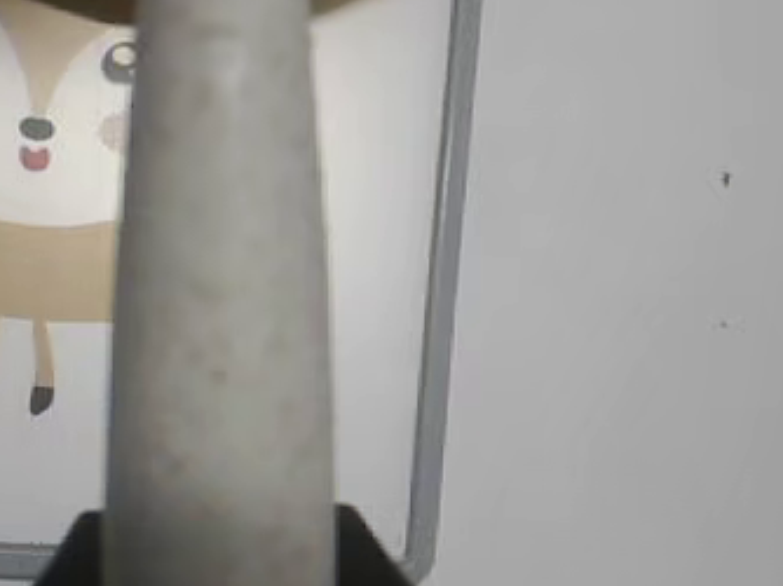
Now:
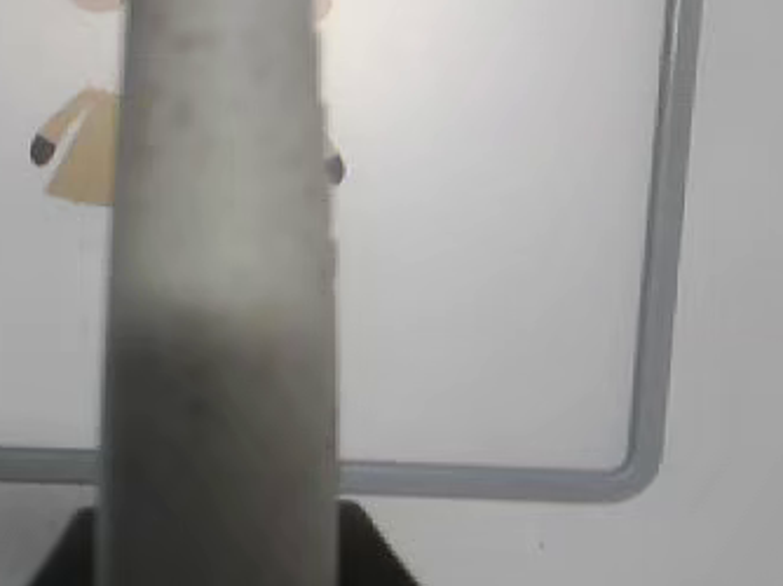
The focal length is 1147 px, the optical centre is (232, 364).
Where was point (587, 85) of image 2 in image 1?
[375, 222]
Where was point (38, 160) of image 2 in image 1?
out of view
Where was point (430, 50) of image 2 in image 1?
hidden
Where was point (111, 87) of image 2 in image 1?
out of view
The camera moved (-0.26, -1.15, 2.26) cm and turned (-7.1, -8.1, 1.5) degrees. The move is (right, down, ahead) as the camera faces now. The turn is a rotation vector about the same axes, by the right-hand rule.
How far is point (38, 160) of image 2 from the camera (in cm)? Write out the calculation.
In image 1: out of view, so can't triangulate
Estimated depth ≈ 24.7 cm
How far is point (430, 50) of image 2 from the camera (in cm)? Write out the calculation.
In image 1: hidden, so can't triangulate
Estimated depth ≈ 24.9 cm
